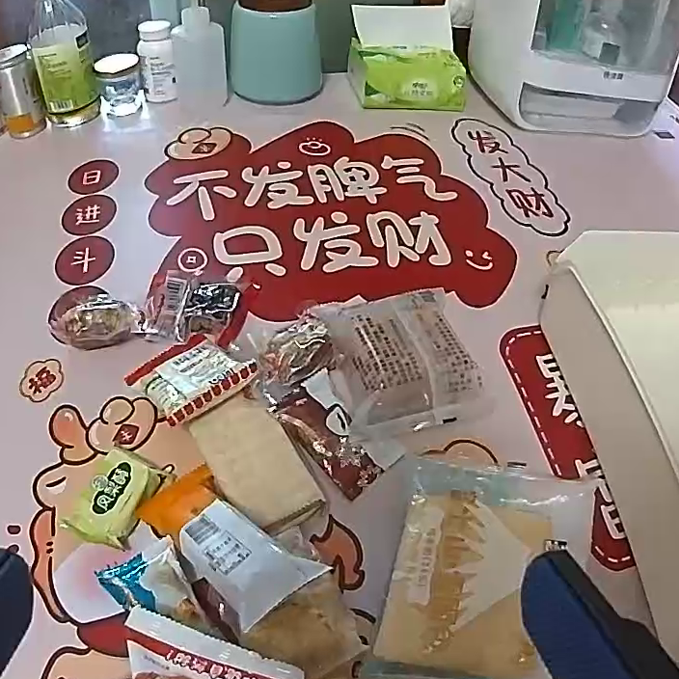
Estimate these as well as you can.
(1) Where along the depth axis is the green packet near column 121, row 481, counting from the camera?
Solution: About 35.9 cm.
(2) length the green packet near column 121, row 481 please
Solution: Probably 6.3 cm.
